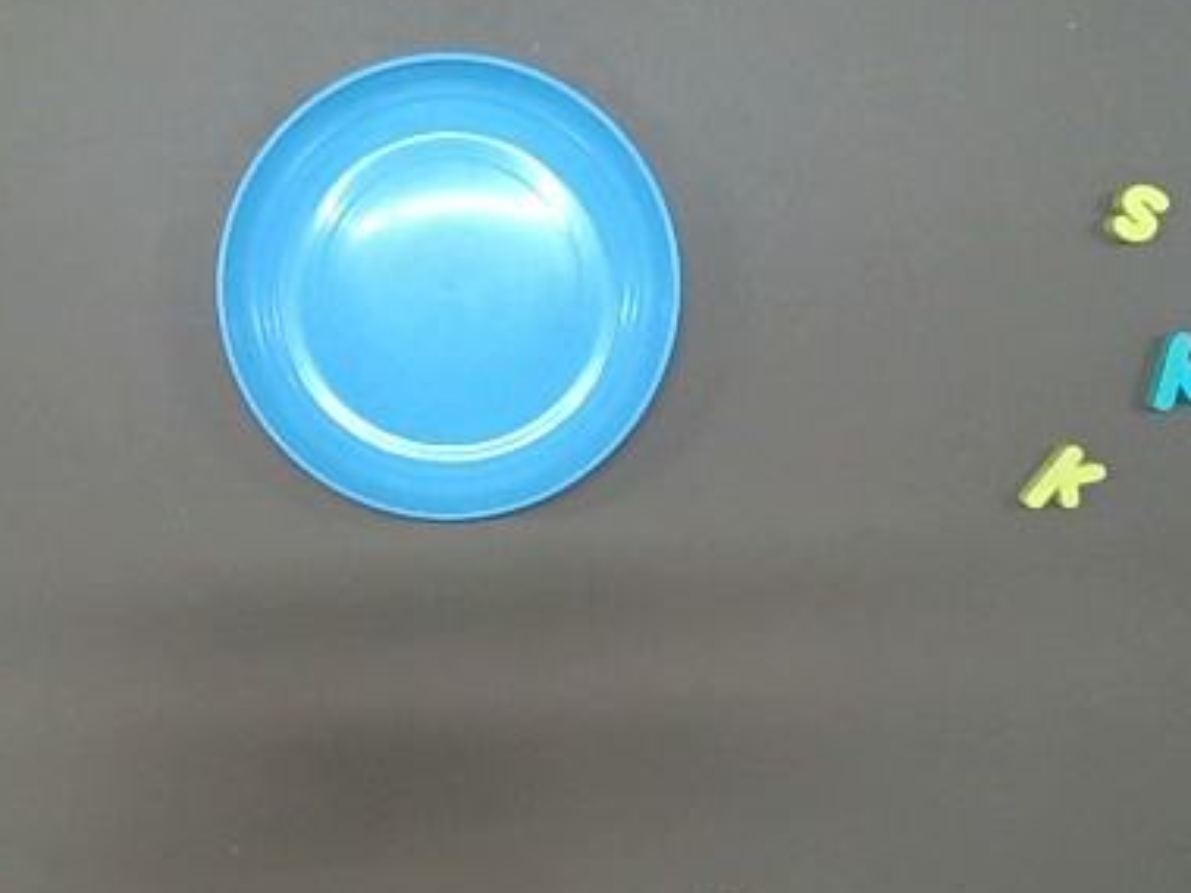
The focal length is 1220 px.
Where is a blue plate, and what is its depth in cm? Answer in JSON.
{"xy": [452, 252], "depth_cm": 53.2}
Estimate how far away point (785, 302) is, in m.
0.54
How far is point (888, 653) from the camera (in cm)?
55.3
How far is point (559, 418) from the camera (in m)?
0.54
